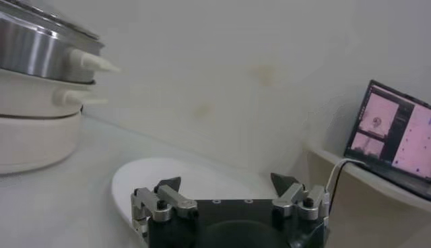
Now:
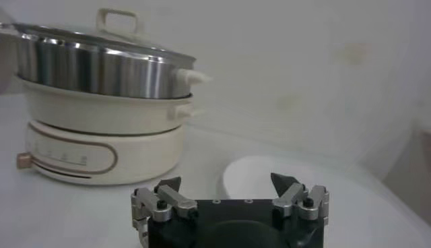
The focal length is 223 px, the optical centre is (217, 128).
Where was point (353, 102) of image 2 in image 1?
[260, 120]
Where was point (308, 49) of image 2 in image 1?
[229, 65]
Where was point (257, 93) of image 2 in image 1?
[177, 98]
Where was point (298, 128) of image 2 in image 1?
[212, 137]
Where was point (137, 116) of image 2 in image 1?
[12, 93]
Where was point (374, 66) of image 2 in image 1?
[279, 91]
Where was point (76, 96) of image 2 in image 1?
out of view
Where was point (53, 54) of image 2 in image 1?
out of view
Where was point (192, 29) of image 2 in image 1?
[118, 19]
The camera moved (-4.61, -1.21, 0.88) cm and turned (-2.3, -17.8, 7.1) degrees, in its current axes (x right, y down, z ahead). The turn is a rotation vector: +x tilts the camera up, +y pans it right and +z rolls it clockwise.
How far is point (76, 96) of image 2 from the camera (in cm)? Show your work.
Same point in image 1: out of view, so can't triangulate
Depth ~ 29.2 cm
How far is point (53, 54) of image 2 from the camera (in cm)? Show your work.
Same point in image 1: out of view, so can't triangulate
Depth ~ 27.6 cm
